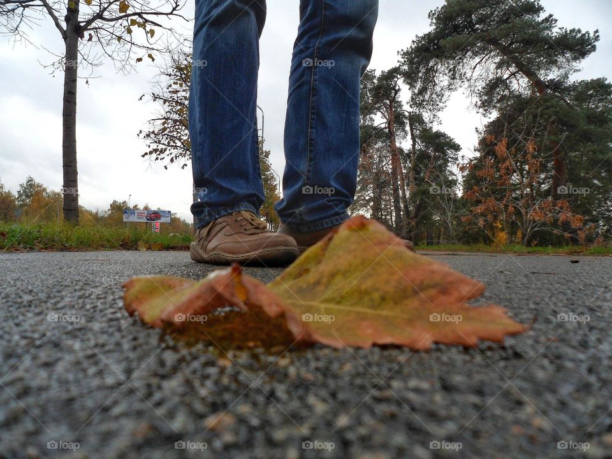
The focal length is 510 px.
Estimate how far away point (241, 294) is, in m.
0.44
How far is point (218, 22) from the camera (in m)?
1.00
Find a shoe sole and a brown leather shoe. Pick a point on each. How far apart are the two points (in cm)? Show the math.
Shoe sole: pixel (247, 259), depth ≈ 98.3 cm
Brown leather shoe: pixel (316, 237), depth ≈ 105.1 cm
Gap in the image plane ≈ 14.1 cm
Depth gap = 105.1 - 98.3 = 6.8 cm
Straight-line distance = sqrt(gap in the image plane^2 + depth gap^2) = sqrt(14.1^2 + 6.8^2) = 15.7 cm
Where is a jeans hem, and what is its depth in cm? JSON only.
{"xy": [319, 224], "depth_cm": 104.2}
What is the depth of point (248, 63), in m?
1.03
